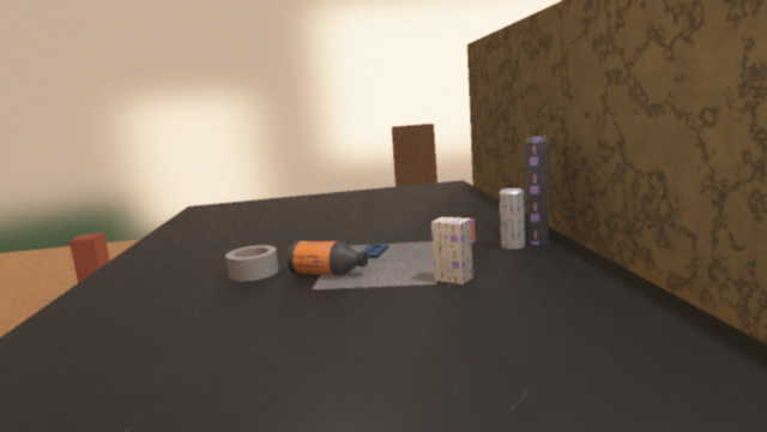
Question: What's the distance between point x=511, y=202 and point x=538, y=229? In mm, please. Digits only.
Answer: 104

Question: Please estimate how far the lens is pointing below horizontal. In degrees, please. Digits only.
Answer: 12

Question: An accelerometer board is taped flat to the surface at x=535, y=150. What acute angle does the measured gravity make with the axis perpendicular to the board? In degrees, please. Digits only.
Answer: 90

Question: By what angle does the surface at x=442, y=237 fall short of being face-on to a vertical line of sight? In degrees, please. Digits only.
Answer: 90

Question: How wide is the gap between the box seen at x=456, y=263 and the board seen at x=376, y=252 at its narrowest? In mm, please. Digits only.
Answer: 197

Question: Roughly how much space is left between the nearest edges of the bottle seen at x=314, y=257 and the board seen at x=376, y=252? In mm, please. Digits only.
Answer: 80

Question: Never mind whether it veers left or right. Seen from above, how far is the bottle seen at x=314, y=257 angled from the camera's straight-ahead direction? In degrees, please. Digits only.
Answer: 69

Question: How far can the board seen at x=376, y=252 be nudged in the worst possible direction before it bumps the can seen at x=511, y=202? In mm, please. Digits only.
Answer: 270

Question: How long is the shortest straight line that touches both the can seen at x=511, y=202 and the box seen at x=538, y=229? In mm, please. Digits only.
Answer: 12

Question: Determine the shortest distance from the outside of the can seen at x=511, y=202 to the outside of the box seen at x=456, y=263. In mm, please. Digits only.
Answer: 195

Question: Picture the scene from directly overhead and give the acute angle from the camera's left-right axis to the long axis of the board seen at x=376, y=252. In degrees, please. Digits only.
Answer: 74

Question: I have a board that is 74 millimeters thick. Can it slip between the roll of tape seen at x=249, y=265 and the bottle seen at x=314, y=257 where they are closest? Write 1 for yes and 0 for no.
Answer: 0

